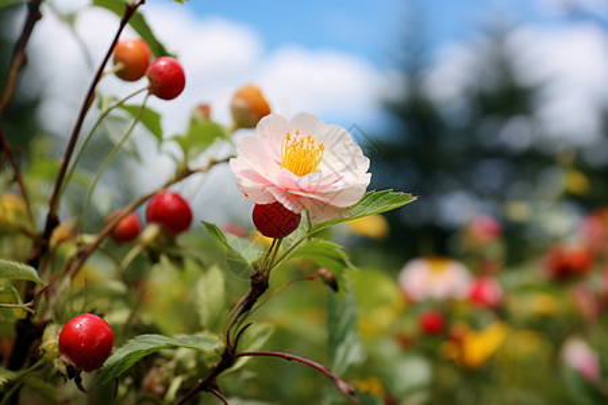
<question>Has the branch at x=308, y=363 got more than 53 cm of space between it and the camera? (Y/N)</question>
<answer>N.</answer>
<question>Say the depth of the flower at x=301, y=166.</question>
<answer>28.8 cm.</answer>
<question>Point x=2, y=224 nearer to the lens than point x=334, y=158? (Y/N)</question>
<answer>N.</answer>
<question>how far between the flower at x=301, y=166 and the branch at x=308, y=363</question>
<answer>6.7 cm.</answer>
